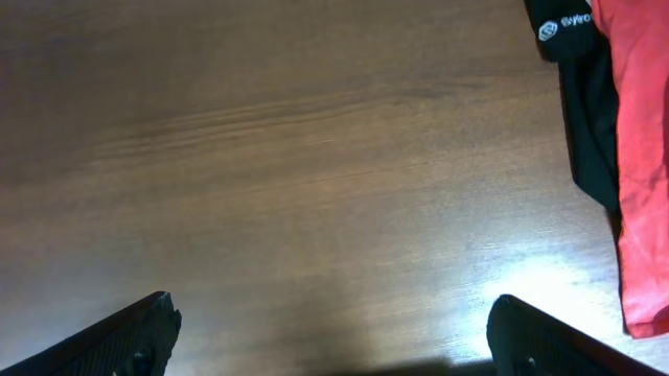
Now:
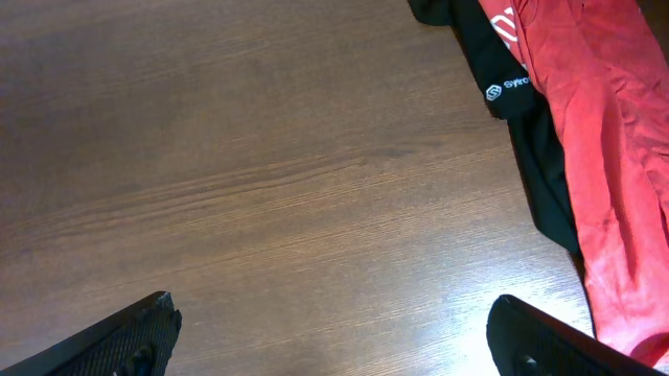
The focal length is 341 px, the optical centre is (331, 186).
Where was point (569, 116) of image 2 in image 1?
[632, 60]
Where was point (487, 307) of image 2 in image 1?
[511, 258]
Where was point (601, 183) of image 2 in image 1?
[656, 138]
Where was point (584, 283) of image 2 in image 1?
[618, 242]
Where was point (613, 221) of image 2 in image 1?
[661, 179]
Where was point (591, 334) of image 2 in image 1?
[616, 293]
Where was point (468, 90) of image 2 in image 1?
[520, 29]
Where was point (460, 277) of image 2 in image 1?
[487, 226]
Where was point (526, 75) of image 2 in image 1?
[588, 12]
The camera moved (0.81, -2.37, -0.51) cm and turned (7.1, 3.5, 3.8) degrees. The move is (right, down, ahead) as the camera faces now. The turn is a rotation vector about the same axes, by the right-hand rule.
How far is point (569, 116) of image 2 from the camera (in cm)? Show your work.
In image 1: (632, 60)
Lens distortion: small
Without the rotation = (632, 60) rotated by (-7.1, -3.5, -3.8) degrees = (580, 94)
Disparity in y = 94 − 116 = -22 px
Pixels from centre = 94 − 186 = -92 px
Depth = (focal length × move down − pixels from centre × move ahead) / disparity = (341 × (-2.37) − (-92) × (-0.51)) / (-22) = (-808.17 − 46.92) / (-22) = -855.09 / (-22) = 38.9 cm
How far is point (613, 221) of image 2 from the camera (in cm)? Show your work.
In image 1: (661, 179)
Lens distortion: small
Without the rotation = (661, 179) rotated by (-7.1, -3.5, -3.8) degrees = (623, 200)
Disparity in y = 200 − 221 = -21 px
Pixels from centre = 200 − 186 = 14 px
Depth = (focal length × move down − pixels from centre × move ahead) / disparity = (341 × (-2.37) − 14 × (-0.51)) / (-21) = (-808.17 − (-7.14)) / (-21) = -801.03 / (-21) = 38.1 cm
